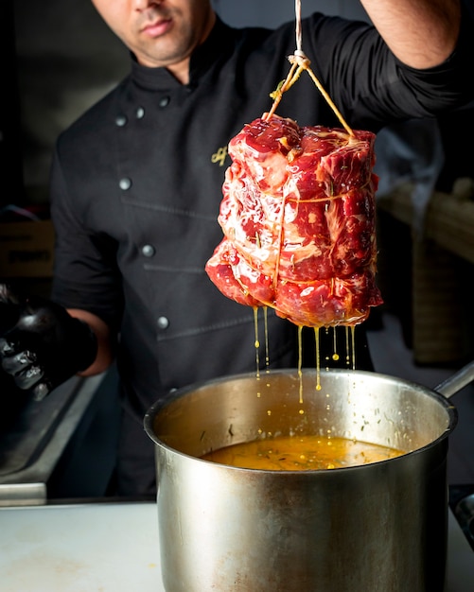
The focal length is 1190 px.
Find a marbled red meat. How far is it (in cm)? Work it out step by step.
Position in the image: (300, 223)
Endpoints: (290, 119), (309, 325)
Size in pixels = √((309 - 290)² + (325 - 119)²) = 207 px
Real size ≈ 17.2 cm
Depth = focal length · real size / size in pixels = 1190 · 17.2 / 207 = 98.9 cm
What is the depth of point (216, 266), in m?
1.044
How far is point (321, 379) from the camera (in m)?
1.126
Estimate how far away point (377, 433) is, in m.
1.141
